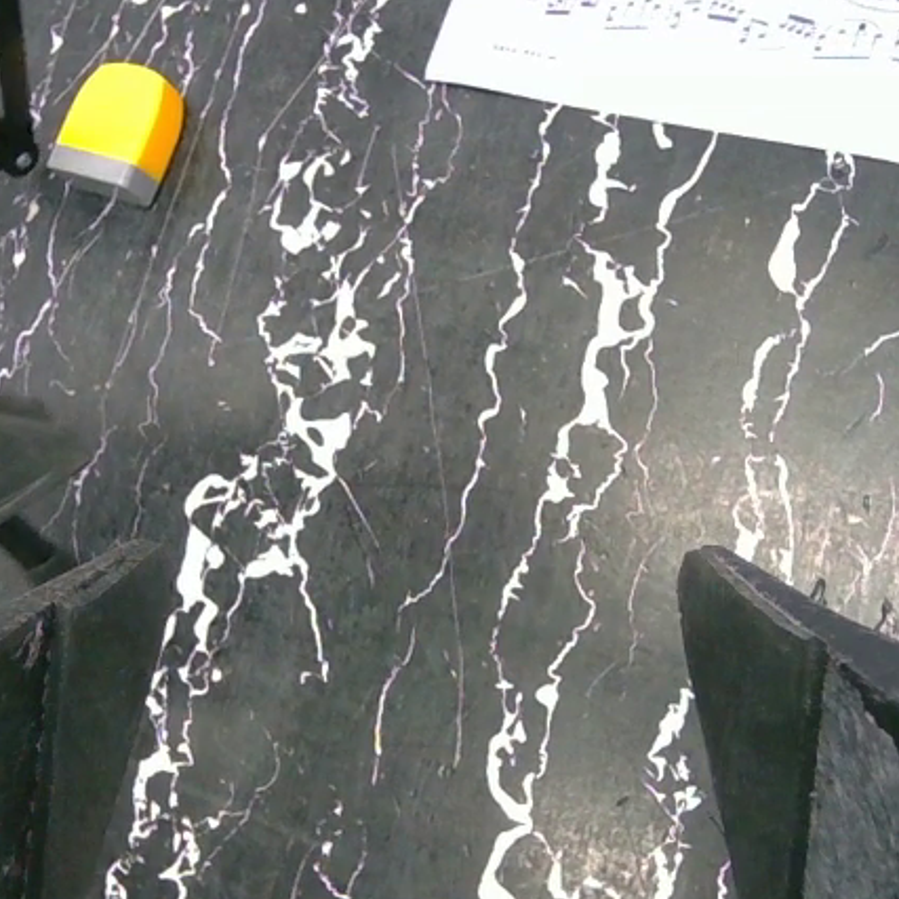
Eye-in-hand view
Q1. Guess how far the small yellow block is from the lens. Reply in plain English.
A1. The camera is separated from the small yellow block by 37 cm.

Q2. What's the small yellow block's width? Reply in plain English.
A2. The true width of the small yellow block is 5 cm.

